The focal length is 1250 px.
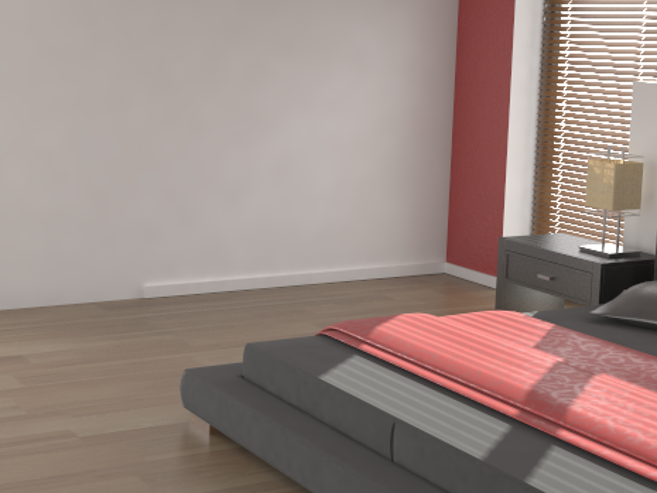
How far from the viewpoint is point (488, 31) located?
6.88 m

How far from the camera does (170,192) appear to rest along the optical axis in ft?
20.8

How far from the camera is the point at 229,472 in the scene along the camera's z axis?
157 inches

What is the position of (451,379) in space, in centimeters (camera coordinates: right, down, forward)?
(38, 41, 393)

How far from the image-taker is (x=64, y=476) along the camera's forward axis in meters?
3.89

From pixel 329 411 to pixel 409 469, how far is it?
1.39 ft

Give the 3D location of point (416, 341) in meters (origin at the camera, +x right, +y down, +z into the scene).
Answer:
(0.29, 0.32, 4.25)

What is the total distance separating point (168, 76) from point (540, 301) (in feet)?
7.07

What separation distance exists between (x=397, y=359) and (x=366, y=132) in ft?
9.69

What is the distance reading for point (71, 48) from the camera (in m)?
5.95

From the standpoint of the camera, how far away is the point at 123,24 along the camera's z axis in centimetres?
606

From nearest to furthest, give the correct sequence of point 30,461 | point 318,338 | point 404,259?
1. point 30,461
2. point 318,338
3. point 404,259

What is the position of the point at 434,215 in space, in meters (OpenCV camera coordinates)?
(0.61, -0.18, 7.25)

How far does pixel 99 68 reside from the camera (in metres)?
6.04

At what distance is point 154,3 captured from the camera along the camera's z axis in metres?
6.13

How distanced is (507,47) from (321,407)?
3378mm

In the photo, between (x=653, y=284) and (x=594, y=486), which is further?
(x=653, y=284)

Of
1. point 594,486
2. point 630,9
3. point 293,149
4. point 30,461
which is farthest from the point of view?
point 293,149

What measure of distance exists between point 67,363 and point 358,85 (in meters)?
2.50

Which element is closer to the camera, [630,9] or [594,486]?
[594,486]

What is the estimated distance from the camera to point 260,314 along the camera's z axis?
613 centimetres

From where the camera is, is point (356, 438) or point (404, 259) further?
point (404, 259)

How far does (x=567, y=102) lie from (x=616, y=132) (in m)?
0.38
